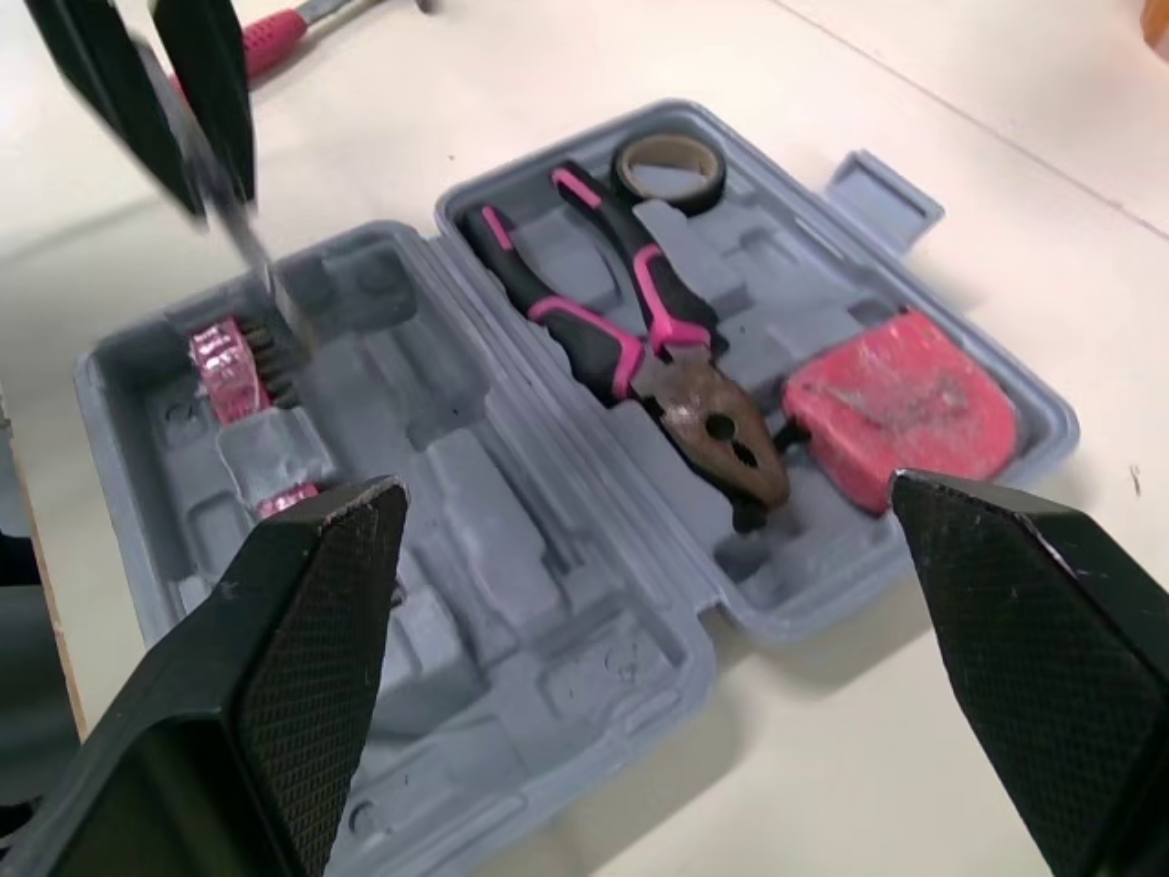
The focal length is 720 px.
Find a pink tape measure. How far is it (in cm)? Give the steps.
Pixel: (899, 408)
Opposite edges: (824, 468), (979, 368)
Apparent size = sqrt((979 - 824)^2 + (468 - 368)^2) = 184 px
Real size: about 5.6 cm
Depth = focal length * real size / apparent size = 720 * 5.6 / 184 = 21.9 cm
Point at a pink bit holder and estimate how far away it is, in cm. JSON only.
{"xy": [229, 357], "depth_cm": 22.9}
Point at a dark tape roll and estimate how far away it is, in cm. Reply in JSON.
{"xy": [671, 169], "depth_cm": 27.9}
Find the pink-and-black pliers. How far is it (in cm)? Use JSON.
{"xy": [649, 357], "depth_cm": 22.7}
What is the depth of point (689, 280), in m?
0.241
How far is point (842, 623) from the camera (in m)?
0.189
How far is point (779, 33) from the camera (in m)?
0.347
